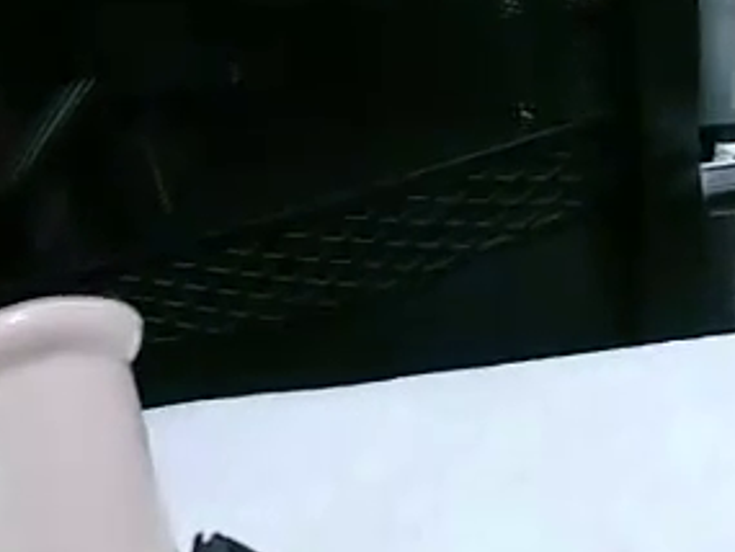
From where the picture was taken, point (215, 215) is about 63 cm away.
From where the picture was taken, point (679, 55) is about 57 cm away.
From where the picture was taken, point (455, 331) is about 68 cm away.
